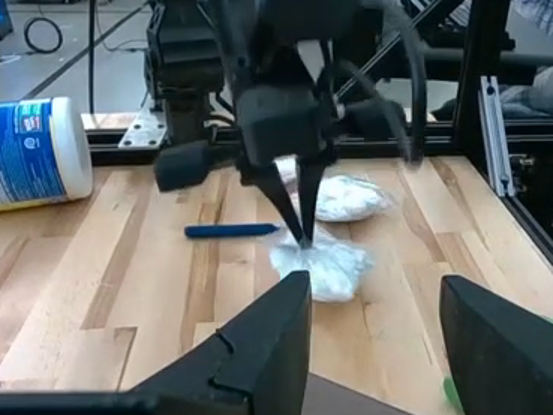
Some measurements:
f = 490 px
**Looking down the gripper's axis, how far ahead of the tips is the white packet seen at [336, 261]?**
26.5 centimetres

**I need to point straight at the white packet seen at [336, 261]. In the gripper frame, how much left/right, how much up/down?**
0.8 centimetres left and 12.3 centimetres down

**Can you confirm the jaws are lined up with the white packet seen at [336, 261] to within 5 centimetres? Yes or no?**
No

